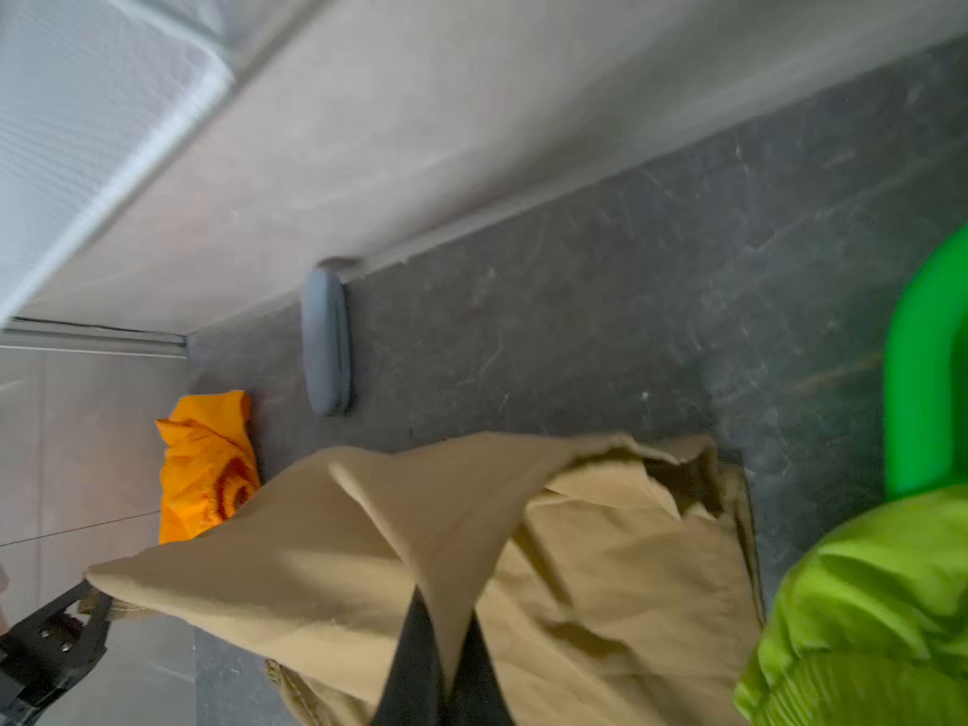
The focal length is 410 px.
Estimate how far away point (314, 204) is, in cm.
36.7
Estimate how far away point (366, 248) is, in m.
0.455
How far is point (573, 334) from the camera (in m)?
0.329
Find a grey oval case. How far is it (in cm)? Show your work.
Location: (327, 342)
Edges: (302, 342), (349, 340)
Span in pixels = sqrt((349 - 302)**2 + (342 - 340)**2) = 47 px
Physical span ~ 5.6 cm
Distance = focal length * physical span / span in pixels = 410 * 5.6 / 47 = 48.9 cm
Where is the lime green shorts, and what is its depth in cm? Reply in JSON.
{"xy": [916, 584], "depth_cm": 14.3}
